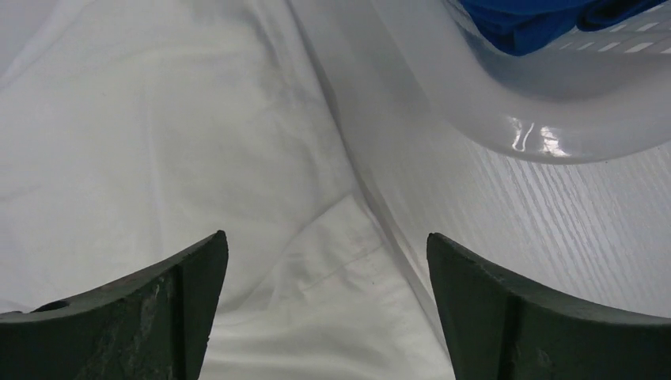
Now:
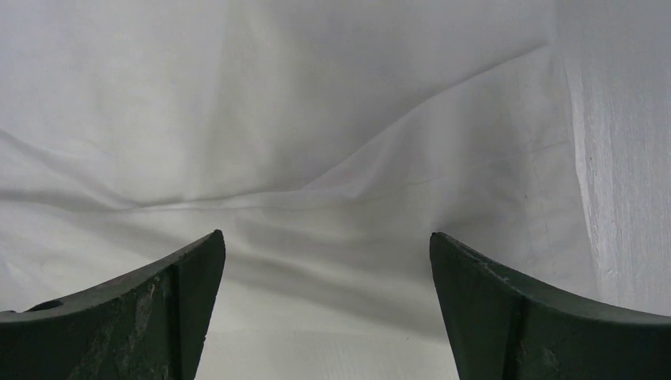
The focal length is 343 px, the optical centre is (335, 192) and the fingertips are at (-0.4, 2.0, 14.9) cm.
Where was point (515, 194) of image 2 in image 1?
[367, 282]
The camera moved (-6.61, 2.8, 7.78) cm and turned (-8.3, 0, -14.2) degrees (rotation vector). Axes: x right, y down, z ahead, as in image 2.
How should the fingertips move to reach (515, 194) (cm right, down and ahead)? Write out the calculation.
Same point in image 1: (367, 282)
Lens distortion: small
With the camera's turn undone = (367, 282) rotated by (8.3, 0, 14.2) degrees = (350, 236)
Shift in x = 350 − 515 = -165 px
Pixels from centre = 350 − 335 = 15 px
Depth = (focal length × move right − pixels from centre × move ahead) ÷ shift = (343 × (-6.61) − 15 × 7.78) ÷ (-165) = (-2267.23 − 116.7) ÷ (-165) = -2383.93 ÷ (-165) = 14.4 cm
Right of the camera = (x − centre x) × depth ÷ focal length = (515 − 335) × 14.4 ÷ 343 = 7.6 cm
Down from the camera = (y − centre y) × depth ÷ focal length = (194 − 192) × 14.4 ÷ 343 = 0.1 cm
Offset = (right, down, depth) − fingertips = (7.6, 0.1, 14.4) − (-0.4, 2.0, 14.9) = (8.0, -1.9, -0.5) cm
Would the fingertips close on that exact spot? no
